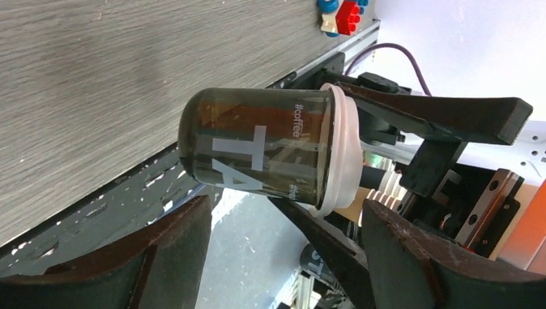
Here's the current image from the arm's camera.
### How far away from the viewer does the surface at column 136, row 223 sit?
0.311 meters

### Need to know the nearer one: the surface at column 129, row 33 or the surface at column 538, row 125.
The surface at column 129, row 33

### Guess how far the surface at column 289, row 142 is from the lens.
0.202 meters

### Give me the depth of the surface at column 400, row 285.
0.091 meters

